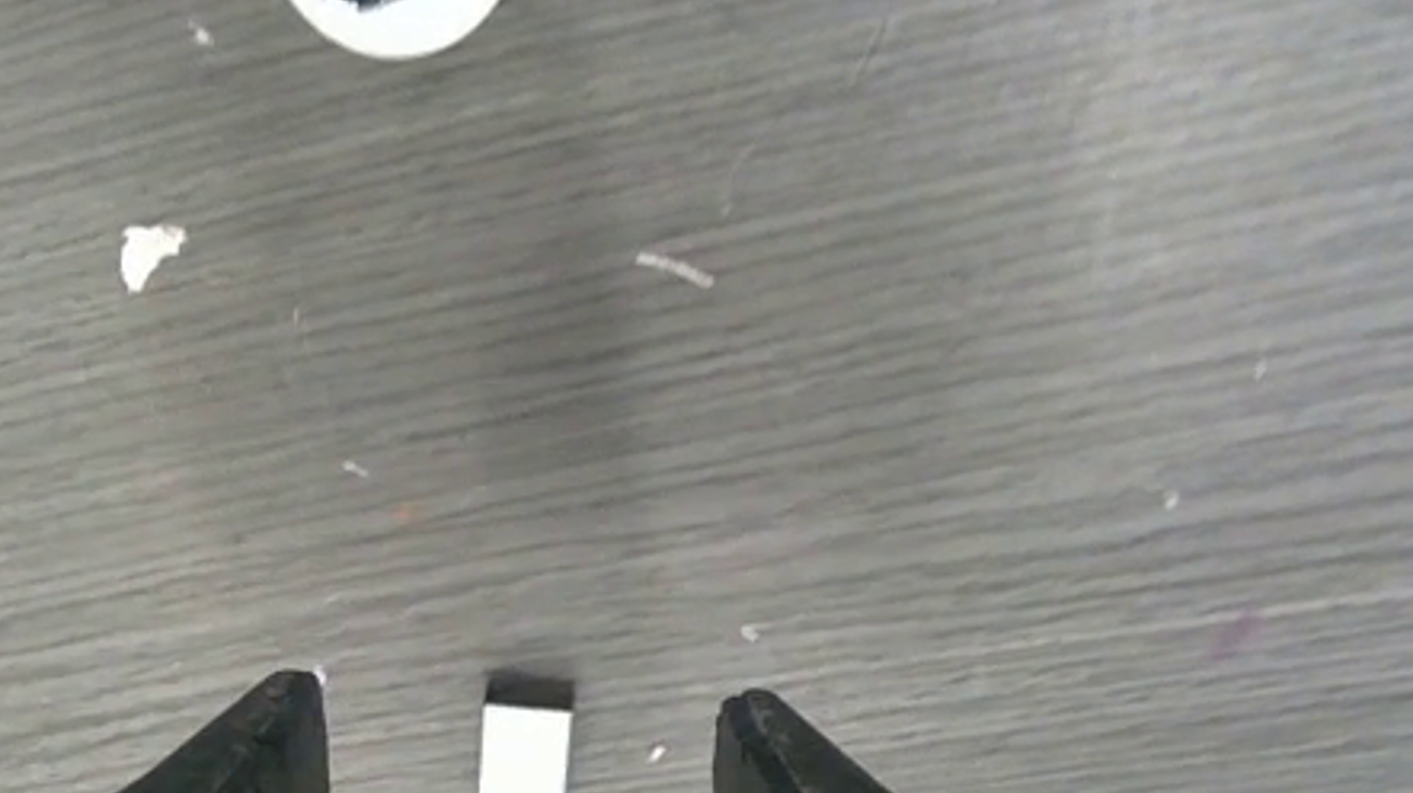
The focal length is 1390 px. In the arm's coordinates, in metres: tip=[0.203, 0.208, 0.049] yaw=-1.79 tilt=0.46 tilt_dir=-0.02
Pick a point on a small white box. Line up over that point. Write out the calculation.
Small white box: pixel (519, 730)
Spot straight below the gripper: (552, 564)
Error right in the image ≈ -0.004 m
Error up in the image ≈ -0.024 m
Image right, in the arm's axes = (cos(yaw), sin(yaw)) = (cos(-1.79), sin(-1.79)) = (-0.217, -0.976)
Image up, in the arm's axes = (-sin(yaw), cos(yaw)) = (0.976, -0.217)
Move = error right * image right + error up * image up = -0.004 * (-0.217, -0.976) + (-0.024) * (0.976, -0.217) = (-0.023, 0.009) m
Target = tip + move = (0.203, 0.208) + (-0.023, 0.009) = (0.180, 0.217) m
Length of the move = sqrt((-0.023)^2 + 0.009^2) = 0.025 m
Already lined up (within 0.02 m)? 0.025 >= 0.02, so no
